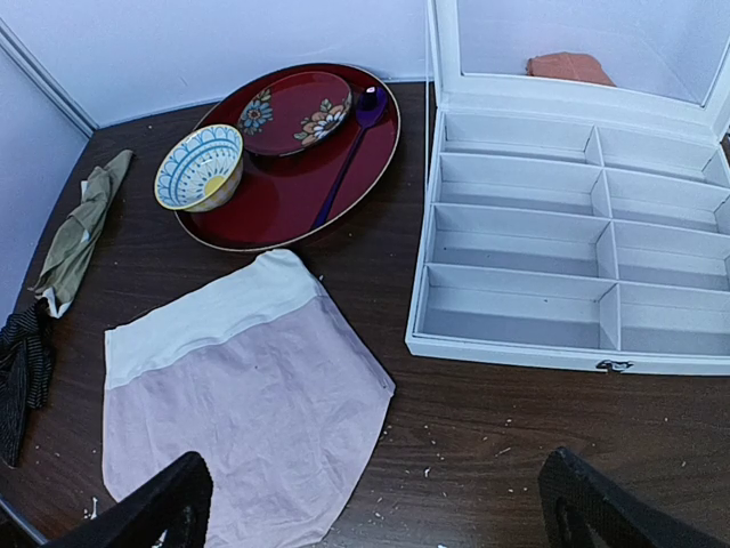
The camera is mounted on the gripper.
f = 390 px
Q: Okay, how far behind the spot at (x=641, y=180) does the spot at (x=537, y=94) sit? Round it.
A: 5 cm
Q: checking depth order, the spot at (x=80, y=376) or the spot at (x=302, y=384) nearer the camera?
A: The spot at (x=302, y=384)
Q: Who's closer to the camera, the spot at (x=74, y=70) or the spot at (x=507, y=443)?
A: The spot at (x=507, y=443)
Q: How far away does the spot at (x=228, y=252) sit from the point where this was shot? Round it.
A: 41 cm
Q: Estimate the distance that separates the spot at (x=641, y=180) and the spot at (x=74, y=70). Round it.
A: 89 cm
